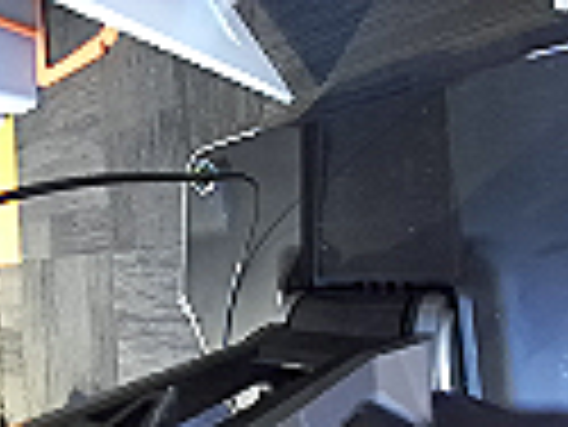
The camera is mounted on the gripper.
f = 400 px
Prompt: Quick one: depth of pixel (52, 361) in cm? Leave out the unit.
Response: 133.8

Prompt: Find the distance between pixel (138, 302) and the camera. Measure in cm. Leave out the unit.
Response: 111.7

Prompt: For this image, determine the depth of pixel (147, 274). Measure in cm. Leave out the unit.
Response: 110.0

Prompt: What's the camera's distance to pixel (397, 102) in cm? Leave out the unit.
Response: 56.4

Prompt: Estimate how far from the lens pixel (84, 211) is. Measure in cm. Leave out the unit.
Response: 126.3

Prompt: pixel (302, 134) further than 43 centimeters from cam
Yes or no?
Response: Yes.

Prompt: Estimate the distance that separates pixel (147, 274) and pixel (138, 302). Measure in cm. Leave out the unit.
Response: 9.1

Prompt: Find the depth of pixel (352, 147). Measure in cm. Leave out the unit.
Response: 58.3

